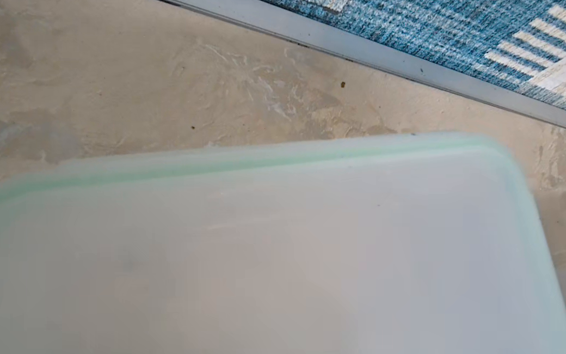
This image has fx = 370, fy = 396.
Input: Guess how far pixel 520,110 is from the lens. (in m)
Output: 0.313
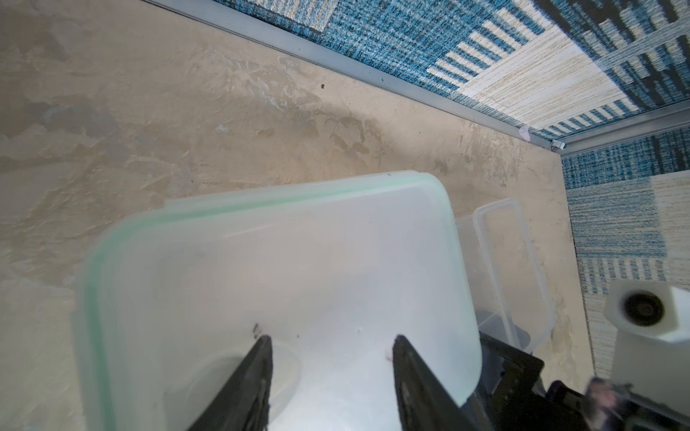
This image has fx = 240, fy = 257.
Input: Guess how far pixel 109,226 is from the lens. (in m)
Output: 0.137
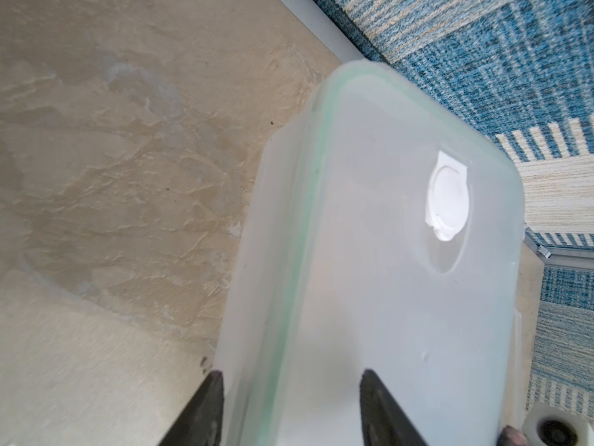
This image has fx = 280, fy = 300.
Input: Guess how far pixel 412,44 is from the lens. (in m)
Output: 0.223
